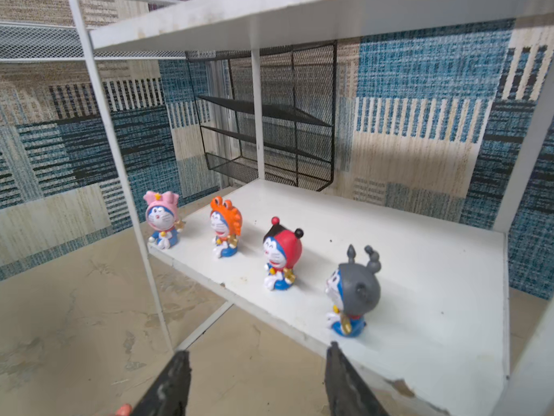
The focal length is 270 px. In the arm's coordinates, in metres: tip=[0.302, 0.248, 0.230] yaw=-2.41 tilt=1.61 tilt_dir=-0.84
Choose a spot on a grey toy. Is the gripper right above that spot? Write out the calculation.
Grey toy: at (352, 290)
Going straight down, the gripper lands: below the image
Error right in the image ≈ 0.052 m
Error up in the image ≈ 0.053 m
Image right, in the arm's axes = (cos(yaw), sin(yaw)) = (cos(-2.41), sin(-2.41)) = (-0.744, -0.668)
Image up, in the arm's axes = (-sin(yaw), cos(yaw)) = (0.668, -0.744)
Move = error right × image right + error up × image up = 0.052 × (-0.744, -0.668) + 0.053 × (0.668, -0.744) = (-0.003, -0.074) m
Goal = tip + move = (0.302, 0.248) + (-0.003, -0.074) = (0.299, 0.174) m
Length of the move = √((-0.003)² + (-0.074)²) = 0.074 m
Lined up (within 0.02 m)? 0.074 ≥ 0.02, so no
